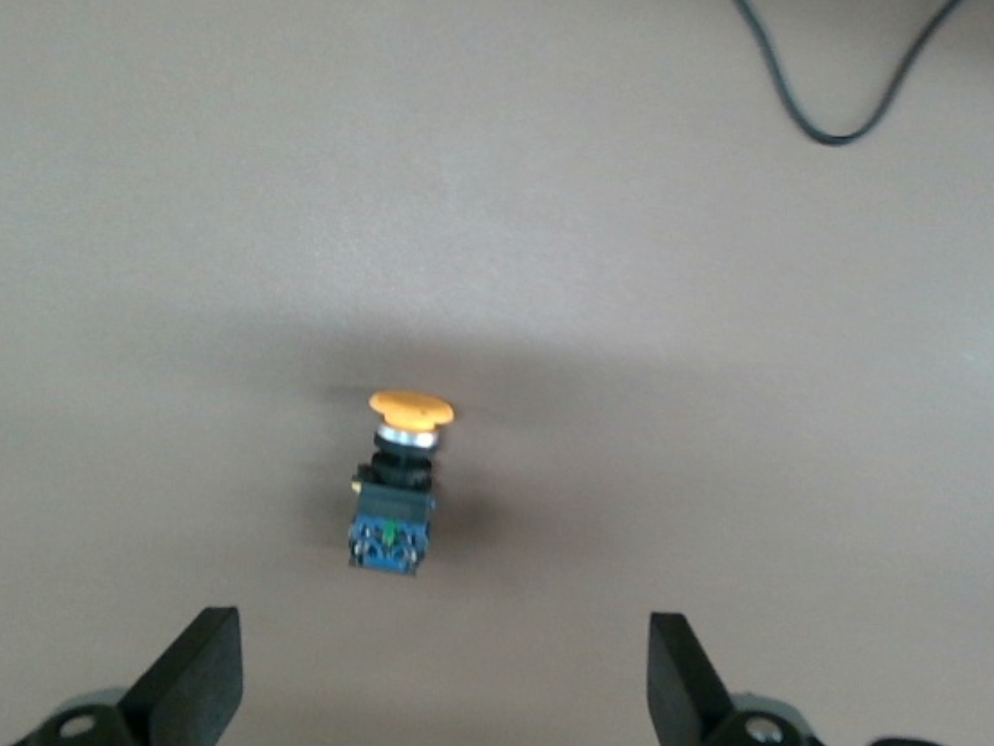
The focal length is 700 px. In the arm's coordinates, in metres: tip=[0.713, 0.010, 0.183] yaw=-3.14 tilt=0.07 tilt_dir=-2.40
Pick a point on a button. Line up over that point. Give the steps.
Button: at (401, 482)
Spot straight below the gripper: (452, 473)
Error right in the image ≈ -0.023 m
Error up in the image ≈ 0.001 m
Image right, in the arm's axes = (cos(yaw), sin(yaw)) = (cos(-3.14), sin(-3.14)) = (-1.000, -0.002)
Image up, in the arm's axes = (-sin(yaw), cos(yaw)) = (0.002, -1.000)
Move = error right × image right + error up × image up = -0.023 × (-1.000, -0.002) + 0.001 × (0.002, -1.000) = (0.023, -0.001) m
Goal = tip + move = (0.713, 0.010) + (0.023, -0.001) = (0.736, 0.009) m
Length of the move = √(0.023² + (-0.001)²) = 0.023 m
Lined up before the move (within 0.02 m)? 0.023 ≥ 0.02, so no
